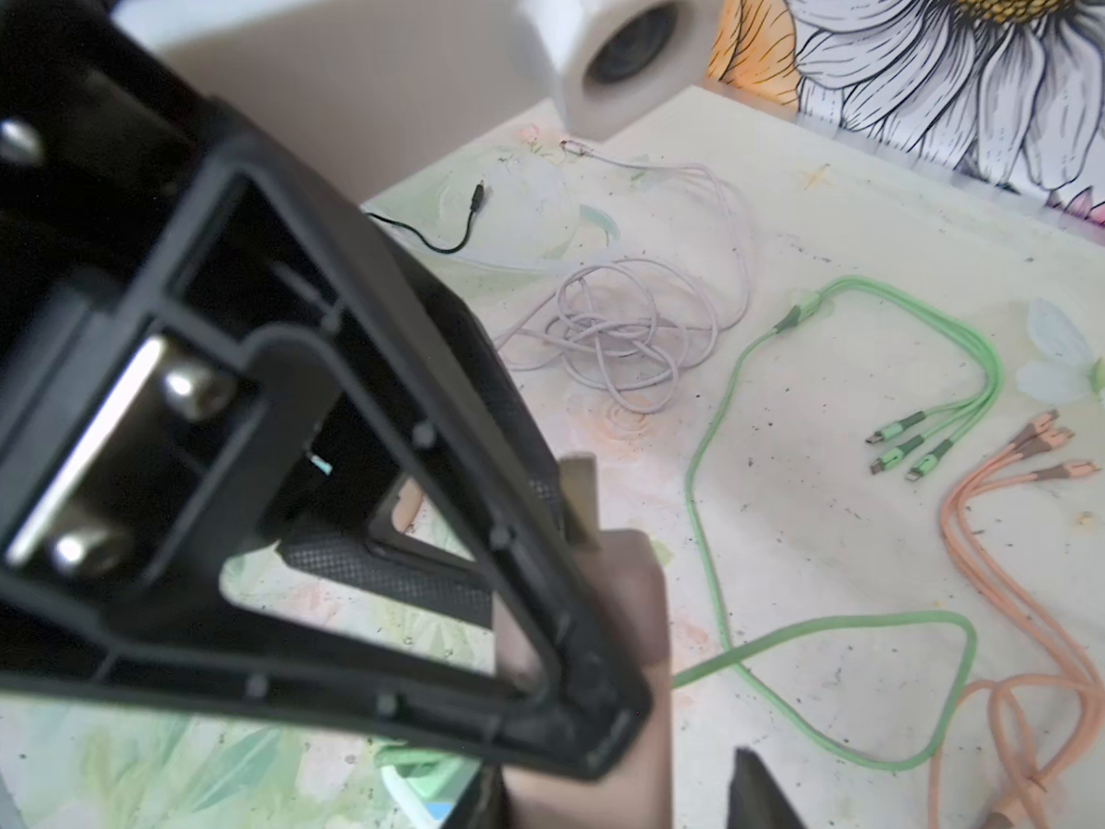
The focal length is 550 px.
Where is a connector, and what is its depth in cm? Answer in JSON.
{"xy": [892, 429], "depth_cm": 34.9}
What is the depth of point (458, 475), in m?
0.071
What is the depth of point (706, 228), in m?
0.451
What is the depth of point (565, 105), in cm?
10.0
